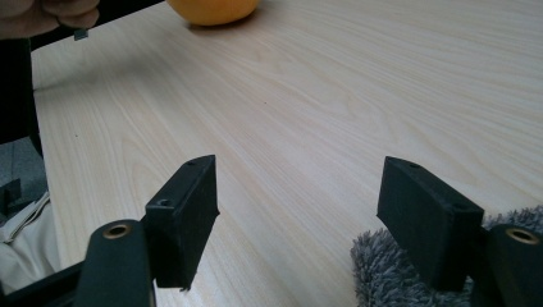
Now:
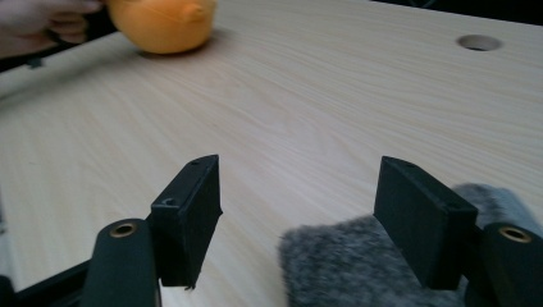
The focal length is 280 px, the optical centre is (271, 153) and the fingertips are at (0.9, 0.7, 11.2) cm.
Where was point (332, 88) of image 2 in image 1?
[401, 66]
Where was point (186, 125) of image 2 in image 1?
[233, 103]
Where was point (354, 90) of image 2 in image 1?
[427, 68]
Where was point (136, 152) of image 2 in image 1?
[180, 130]
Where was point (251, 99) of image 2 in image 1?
[305, 75]
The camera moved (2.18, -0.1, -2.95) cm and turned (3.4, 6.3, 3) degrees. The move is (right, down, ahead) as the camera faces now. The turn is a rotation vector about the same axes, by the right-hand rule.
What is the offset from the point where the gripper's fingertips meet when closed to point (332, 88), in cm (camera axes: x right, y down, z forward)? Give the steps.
In image 1: (401, 66)
Lens distortion: small
Without the rotation = (401, 66) rotated by (-3.4, -6.3, -3) degrees = (360, 82)
Shift in x = 360 - 332 = 28 px
Pixels from centre = 360 - 271 = 89 px
Depth = (focal length * move right - pixels from centre * move ahead) / shift = (280 * 2.18 - 89 * (-2.95)) / 28 = (610.4 - (-262.55)) / 28 = 872.95 / 28 = 31.2 cm
Right of the camera = (x - centre x) * depth / focal length = (332 - 271) * 31.2 / 280 = 6.8 cm
Down from the camera = (y - centre y) * depth / focal length = (88 - 153) * 31.2 / 280 = -7.2 cm
From the fingertips = (right, down, depth) - fingertips = (6.8, -7.2, 31.2) - (0.9, 0.7, 11.2) = (5.9, -7.9, 20.0) cm
Is that point where the fingertips would close? no
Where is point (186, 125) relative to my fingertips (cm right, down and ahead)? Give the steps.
In image 1: (233, 103)
Lens distortion: small
Without the rotation = (233, 103) rotated by (-3.4, -6.3, -3) degrees = (199, 122)
Shift in x = 199 - 186 = 13 px
Pixels from centre = 199 - 271 = -72 px
Depth = (focal length * move right - pixels from centre * move ahead) / shift = (280 * 2.18 - (-72) * (-2.95)) / 13 = (610.4 - 212.4) / 13 = 398 / 13 = 30.6 cm
Right of the camera = (x - centre x) * depth / focal length = (186 - 271) * 30.6 / 280 = -9.3 cm
Down from the camera = (y - centre y) * depth / focal length = (125 - 153) * 30.6 / 280 = -3.1 cm
From the fingertips = (right, down, depth) - fingertips = (-9.3, -3.1, 30.6) - (0.9, 0.7, 11.2) = (-10.2, -3.8, 19.4) cm
Is that point where the fingertips would close? no
